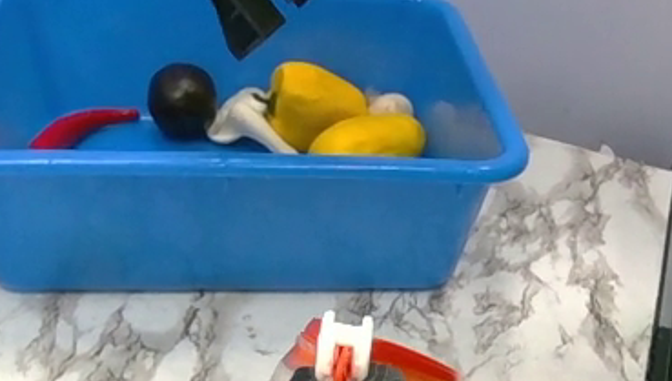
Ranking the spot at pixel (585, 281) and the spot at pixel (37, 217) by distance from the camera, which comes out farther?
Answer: The spot at pixel (585, 281)
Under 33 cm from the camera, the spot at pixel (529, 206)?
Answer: No
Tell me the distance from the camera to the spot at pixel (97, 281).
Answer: Approx. 54.8 cm
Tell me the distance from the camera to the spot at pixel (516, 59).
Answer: Approx. 82.9 cm
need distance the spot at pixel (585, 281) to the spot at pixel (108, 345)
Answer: Approx. 35.9 cm
